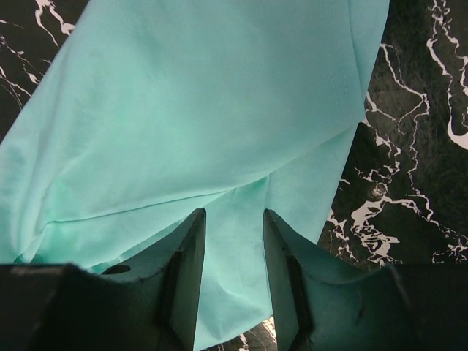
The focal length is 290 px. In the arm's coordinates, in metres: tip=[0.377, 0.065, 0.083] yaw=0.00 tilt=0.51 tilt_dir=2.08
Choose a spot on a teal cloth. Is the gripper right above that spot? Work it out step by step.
Teal cloth: pixel (172, 107)
Going straight down, the gripper lands at: (256, 172)
Gap right in the image ≈ -0.059 m
Gap up in the image ≈ 0.042 m
Image right, in the arm's axes = (cos(yaw), sin(yaw)) = (cos(0.00), sin(0.00)) = (1.000, 0.000)
Image up, in the arm's axes = (-sin(yaw), cos(yaw)) = (0.000, 1.000)
Move = gap right · image right + gap up · image up = -0.059 · (1.000, 0.000) + 0.042 · (0.000, 1.000) = (-0.059, 0.042) m
Goal = tip + move = (0.377, 0.065) + (-0.059, 0.042) = (0.318, 0.107) m
Length of the move = √((-0.059)² + 0.042²) = 0.072 m
Lined up (within 0.02 m)? 0.072 ≥ 0.02, so no
